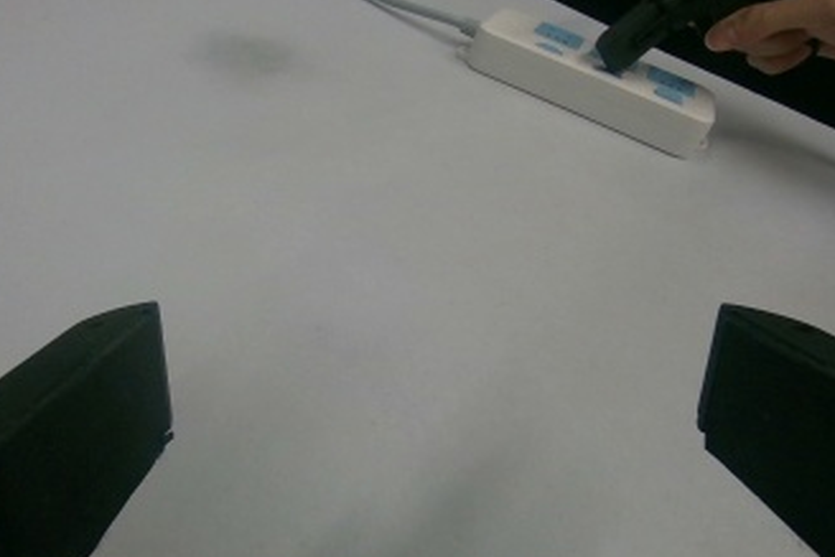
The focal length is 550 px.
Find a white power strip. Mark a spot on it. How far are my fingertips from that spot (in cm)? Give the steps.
Where the fingertips would meet: pixel (429, 321), depth ≈ 11.4 cm
White power strip: pixel (525, 49), depth ≈ 36.8 cm
Ahead = object depth - fingertip depth = 36.8 - 11.4 = 25.4 cm
Right of the fingertips ≈ 8.6 cm
Down from the fingertips ≈ -16.5 cm
Distance = √(ahead² + right² + down²) = √(25.4² + 8.6² + (-16.5)²) = 31.5 cm
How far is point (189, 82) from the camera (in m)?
0.293
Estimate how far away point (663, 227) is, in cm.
29.7
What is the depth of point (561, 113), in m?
0.372
